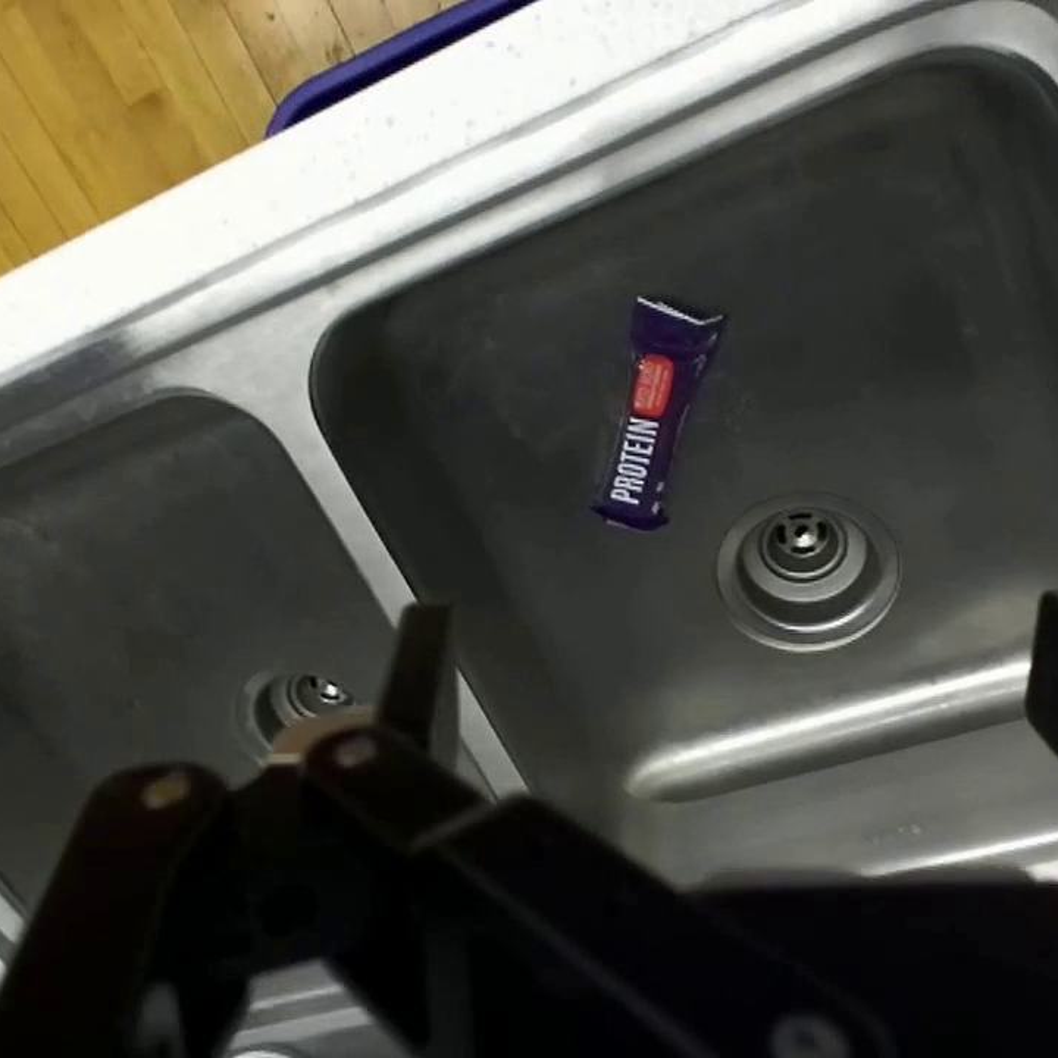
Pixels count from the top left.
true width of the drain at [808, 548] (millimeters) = 109
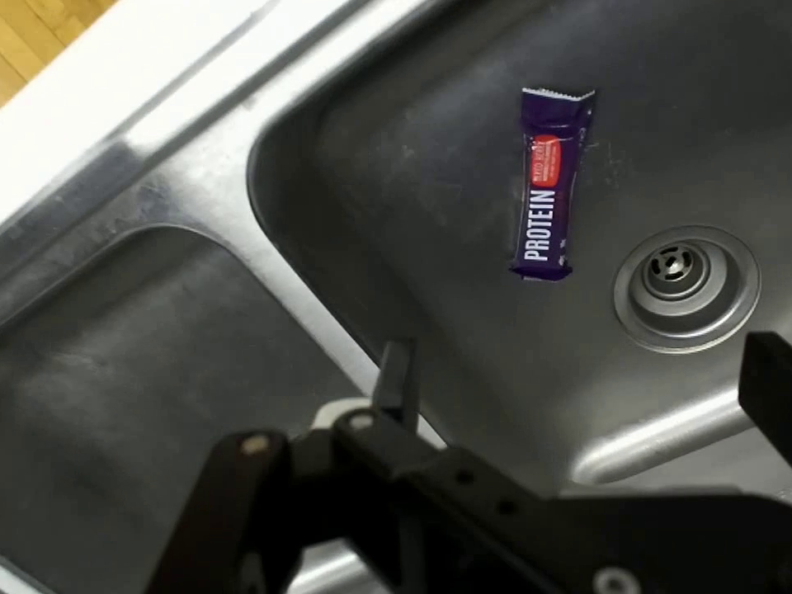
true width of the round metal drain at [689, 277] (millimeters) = 109
